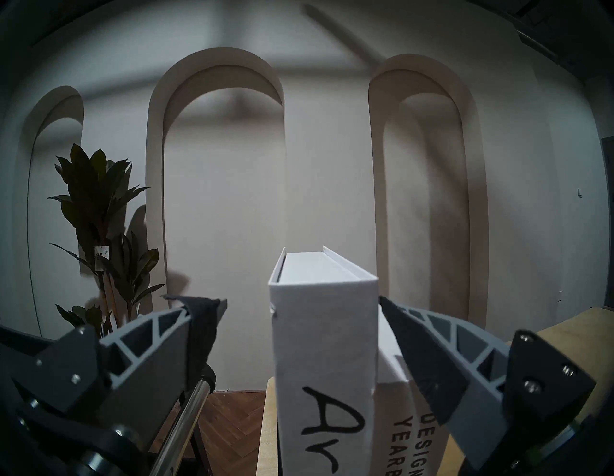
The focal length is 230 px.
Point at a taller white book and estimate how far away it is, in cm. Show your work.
Pixel: (322, 296)
Opposite edges: (274, 361), (376, 361)
Size in the image = 376 - 274 = 102 px
Real size ≈ 3.8 cm
Distance = focal length × real size / size in the image = 230 × 3.8 / 102 = 8.6 cm
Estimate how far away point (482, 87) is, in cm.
134.6
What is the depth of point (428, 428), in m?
0.10
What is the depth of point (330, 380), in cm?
8.4
